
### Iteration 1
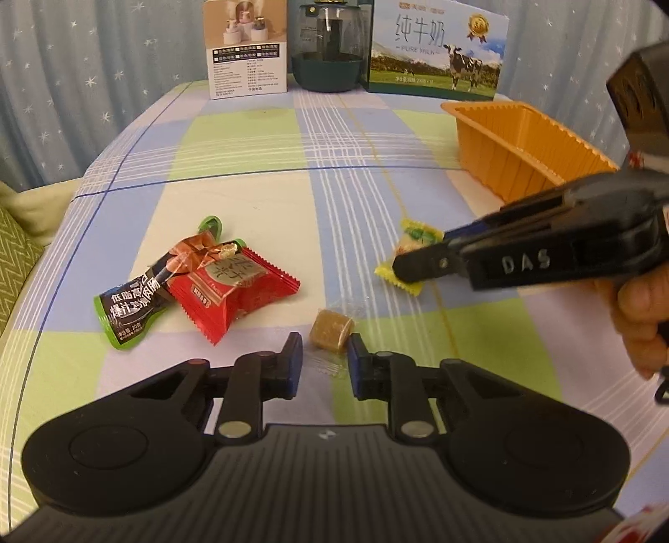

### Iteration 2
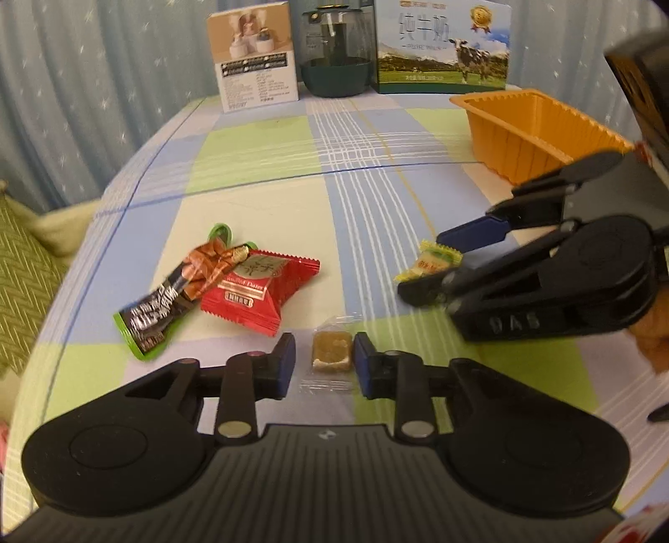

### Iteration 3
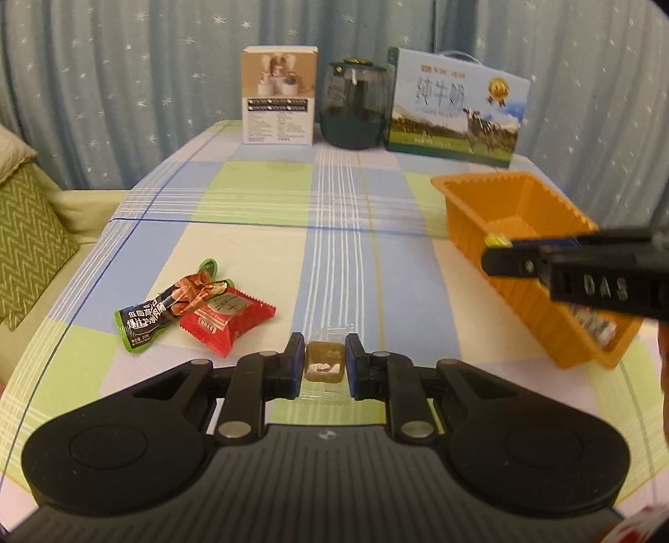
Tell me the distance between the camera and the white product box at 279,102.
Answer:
0.504 m
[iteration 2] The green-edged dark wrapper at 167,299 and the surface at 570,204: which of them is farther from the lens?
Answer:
the green-edged dark wrapper at 167,299
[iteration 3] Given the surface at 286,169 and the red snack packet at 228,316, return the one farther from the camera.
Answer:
the surface at 286,169
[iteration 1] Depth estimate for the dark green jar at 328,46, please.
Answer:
0.419 m
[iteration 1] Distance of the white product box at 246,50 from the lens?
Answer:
0.405 m
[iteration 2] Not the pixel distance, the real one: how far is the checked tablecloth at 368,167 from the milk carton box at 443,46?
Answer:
0.352 m
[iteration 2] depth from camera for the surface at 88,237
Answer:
0.271 m
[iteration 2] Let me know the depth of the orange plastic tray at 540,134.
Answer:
0.340 m
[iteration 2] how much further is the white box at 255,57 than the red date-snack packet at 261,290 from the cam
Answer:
0.253 m
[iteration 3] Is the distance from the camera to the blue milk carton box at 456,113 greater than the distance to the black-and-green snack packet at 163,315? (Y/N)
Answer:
Y
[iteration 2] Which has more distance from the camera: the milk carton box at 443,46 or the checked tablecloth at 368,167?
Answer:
the milk carton box
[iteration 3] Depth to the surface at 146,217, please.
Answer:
0.363 m
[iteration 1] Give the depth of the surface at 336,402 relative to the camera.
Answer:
0.154 m
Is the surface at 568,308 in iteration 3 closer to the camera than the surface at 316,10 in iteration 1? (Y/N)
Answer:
Y
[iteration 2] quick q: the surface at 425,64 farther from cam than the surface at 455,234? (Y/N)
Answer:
Y
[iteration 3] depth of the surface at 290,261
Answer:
0.318 m
